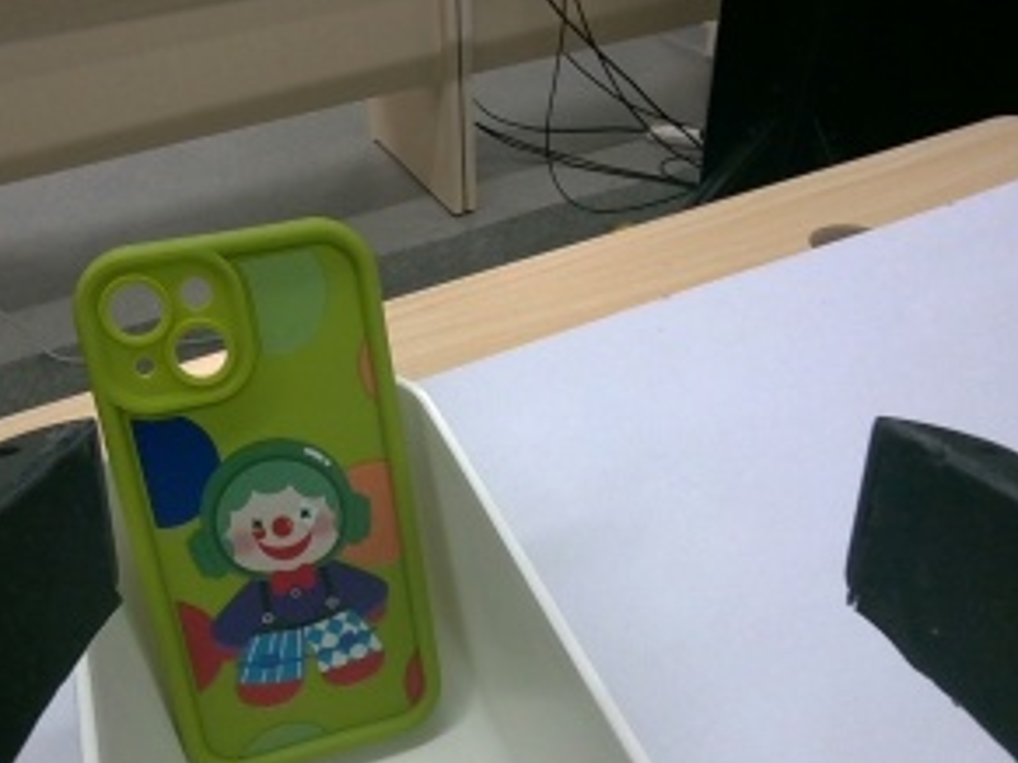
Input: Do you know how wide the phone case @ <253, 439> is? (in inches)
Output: 2.9 inches
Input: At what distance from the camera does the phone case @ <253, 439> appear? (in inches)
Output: 7.9 inches
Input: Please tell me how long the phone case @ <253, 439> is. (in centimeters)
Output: 14.9 centimeters
